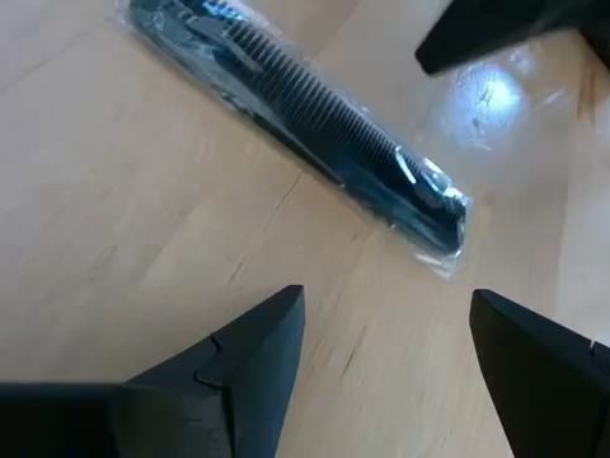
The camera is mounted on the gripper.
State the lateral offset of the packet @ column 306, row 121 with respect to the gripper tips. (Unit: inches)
0.9 inches left

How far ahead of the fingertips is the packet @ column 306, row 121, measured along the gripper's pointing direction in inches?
1.5 inches

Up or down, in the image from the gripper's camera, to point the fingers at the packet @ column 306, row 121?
up

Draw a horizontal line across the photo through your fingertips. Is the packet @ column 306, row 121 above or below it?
above

